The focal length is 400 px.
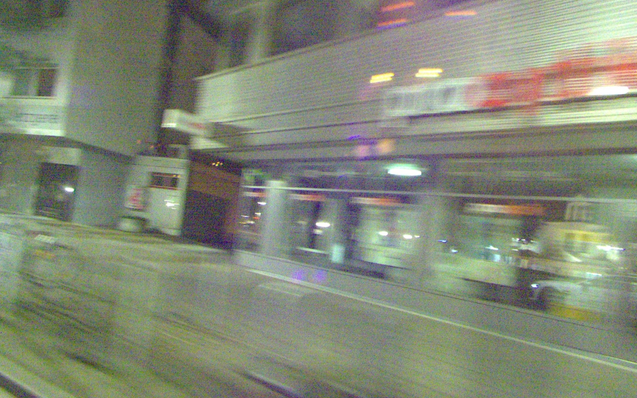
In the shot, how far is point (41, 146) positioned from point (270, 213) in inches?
499

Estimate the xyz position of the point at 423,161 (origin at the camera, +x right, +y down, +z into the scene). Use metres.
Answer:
(2.09, -0.71, 7.92)

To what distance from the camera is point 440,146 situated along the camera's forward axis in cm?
704

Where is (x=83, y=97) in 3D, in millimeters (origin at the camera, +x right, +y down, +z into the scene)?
(-9353, -3865, 16257)

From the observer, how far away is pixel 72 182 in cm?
1621

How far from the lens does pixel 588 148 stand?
6041 millimetres

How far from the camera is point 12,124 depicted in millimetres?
16566

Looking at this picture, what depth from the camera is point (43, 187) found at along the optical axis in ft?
55.0

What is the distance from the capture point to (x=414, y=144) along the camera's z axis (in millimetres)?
7017

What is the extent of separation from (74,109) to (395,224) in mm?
13912

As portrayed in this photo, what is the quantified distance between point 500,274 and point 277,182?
233 inches

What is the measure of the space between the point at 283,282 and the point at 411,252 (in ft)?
9.82

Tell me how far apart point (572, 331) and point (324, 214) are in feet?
19.2

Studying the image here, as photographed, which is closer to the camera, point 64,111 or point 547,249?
point 547,249

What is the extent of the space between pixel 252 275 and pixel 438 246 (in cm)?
460

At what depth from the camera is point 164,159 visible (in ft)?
59.7

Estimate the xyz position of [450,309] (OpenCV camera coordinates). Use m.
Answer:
(2.41, 1.94, 7.12)

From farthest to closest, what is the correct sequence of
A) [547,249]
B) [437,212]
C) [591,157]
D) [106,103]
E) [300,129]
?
[106,103] > [300,129] > [437,212] > [591,157] > [547,249]

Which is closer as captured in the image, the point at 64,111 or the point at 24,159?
the point at 64,111

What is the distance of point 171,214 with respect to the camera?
58.3 ft

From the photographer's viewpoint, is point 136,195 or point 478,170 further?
point 136,195

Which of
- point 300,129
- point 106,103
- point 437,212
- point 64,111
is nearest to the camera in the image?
point 437,212

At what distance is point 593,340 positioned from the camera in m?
5.65
